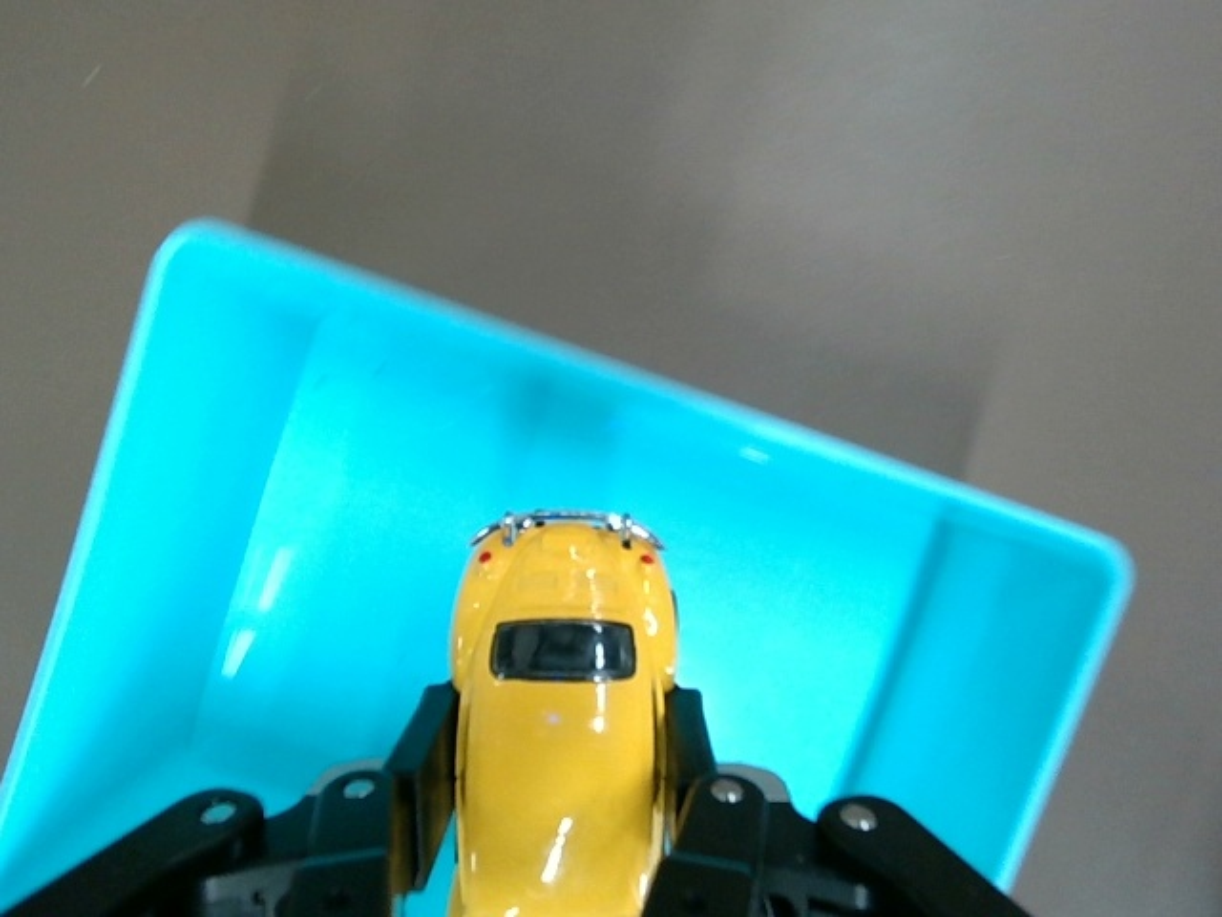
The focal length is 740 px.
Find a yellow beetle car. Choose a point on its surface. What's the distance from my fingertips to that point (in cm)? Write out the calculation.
Where the fingertips would meet: pixel (566, 730), depth ~ 16.4 cm
Yellow beetle car: pixel (562, 644), depth ~ 13.6 cm
Forward = object depth - fingertip depth = 13.6 - 16.4 = -2.8 cm
Right of the fingertips ~ 0.1 cm
Down from the fingertips ~ -2.6 cm
Total distance = sqrt(forward**2 + right**2 + down**2) = sqrt((-2.8)**2 + 0.1**2 + (-2.6)**2) = 3.8 cm
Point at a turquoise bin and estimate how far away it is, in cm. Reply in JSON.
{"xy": [898, 629], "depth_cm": 33.4}
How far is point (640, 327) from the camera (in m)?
0.325
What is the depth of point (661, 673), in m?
0.146
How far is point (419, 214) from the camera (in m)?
0.322
